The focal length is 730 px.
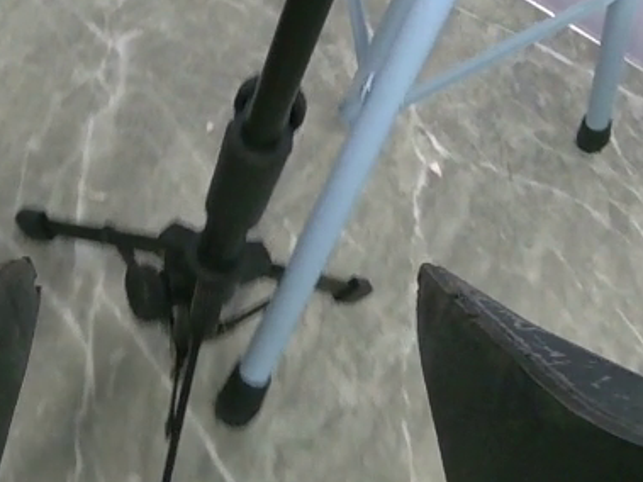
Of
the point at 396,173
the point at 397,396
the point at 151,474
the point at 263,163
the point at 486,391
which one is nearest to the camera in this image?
the point at 486,391

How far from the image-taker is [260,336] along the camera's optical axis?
0.974 feet

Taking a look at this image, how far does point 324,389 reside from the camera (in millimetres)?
345

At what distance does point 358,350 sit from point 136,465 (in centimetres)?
11.8

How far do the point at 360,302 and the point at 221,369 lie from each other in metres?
0.08

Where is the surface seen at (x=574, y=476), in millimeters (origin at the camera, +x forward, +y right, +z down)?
(81, 26, 24)

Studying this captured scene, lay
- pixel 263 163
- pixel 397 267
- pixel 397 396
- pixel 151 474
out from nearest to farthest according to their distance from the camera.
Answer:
pixel 263 163, pixel 151 474, pixel 397 396, pixel 397 267

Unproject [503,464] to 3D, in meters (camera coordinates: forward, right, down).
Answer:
(0.101, 0.024, 0.029)

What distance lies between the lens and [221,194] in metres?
0.21

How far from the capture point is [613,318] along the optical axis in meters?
0.42

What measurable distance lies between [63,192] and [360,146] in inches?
6.77

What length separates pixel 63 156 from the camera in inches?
14.32

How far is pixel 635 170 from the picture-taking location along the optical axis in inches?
19.14

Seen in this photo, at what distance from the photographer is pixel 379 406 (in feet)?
1.15

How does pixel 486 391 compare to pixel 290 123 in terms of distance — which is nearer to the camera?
pixel 486 391

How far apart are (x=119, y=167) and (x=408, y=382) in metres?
0.18

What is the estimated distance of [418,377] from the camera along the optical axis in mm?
364

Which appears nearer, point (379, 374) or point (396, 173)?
point (379, 374)

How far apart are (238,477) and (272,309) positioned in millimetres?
77

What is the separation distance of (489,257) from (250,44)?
0.621 ft

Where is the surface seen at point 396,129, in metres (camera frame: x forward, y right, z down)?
(0.443, 0.044, -0.067)

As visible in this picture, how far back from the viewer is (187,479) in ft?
1.01

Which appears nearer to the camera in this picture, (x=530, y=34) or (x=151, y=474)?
(x=151, y=474)
